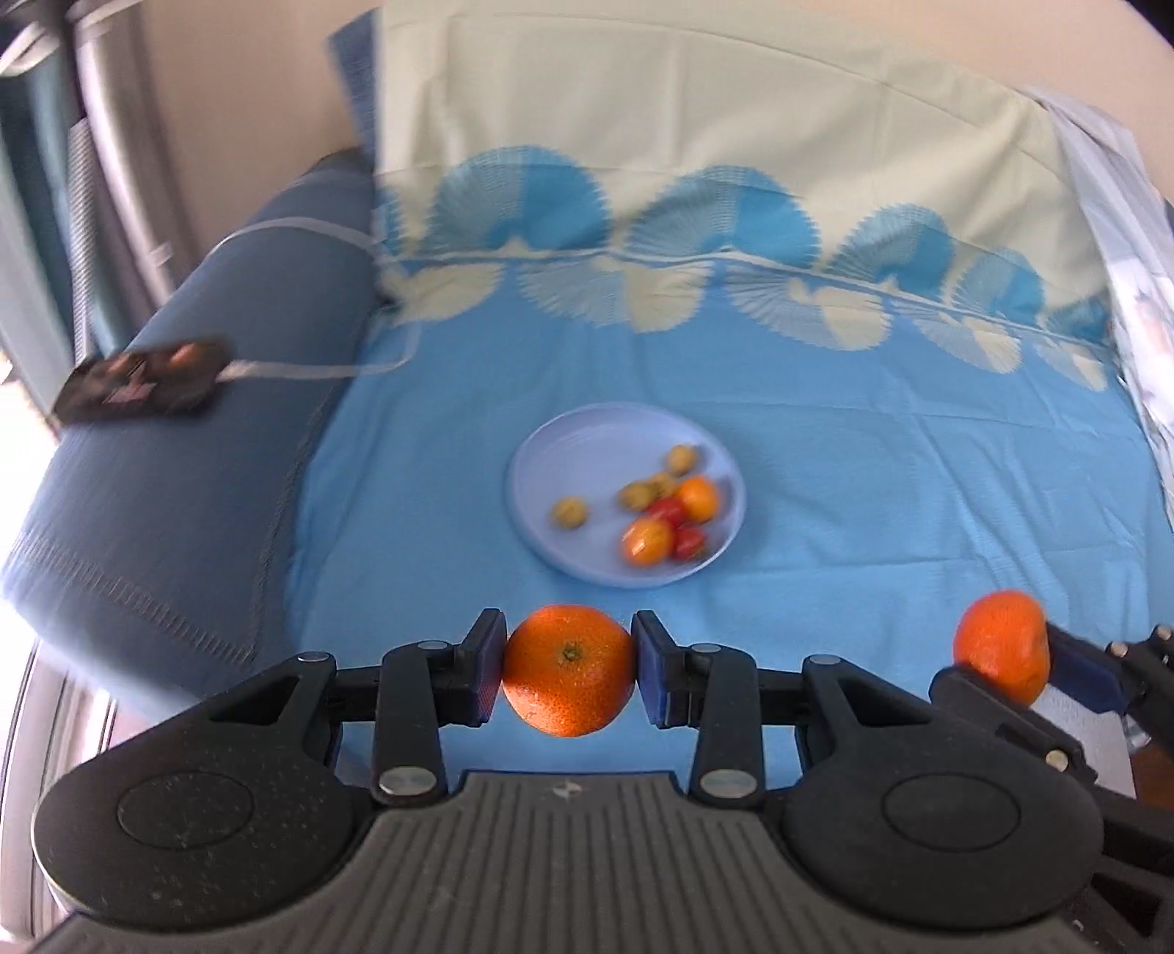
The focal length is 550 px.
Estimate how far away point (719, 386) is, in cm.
56.7
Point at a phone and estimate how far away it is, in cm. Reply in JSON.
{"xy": [173, 379], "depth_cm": 30.9}
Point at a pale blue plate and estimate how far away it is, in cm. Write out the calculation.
Pixel: (596, 448)
Endpoints: (508, 496), (745, 496)
Size in the image = 745 - 508 = 237 px
Physical size: about 19.5 cm
Distance from the camera = focal length * physical size / size in the image = 550 * 19.5 / 237 = 45.3 cm
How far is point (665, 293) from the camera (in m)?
0.659
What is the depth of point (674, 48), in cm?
51.3
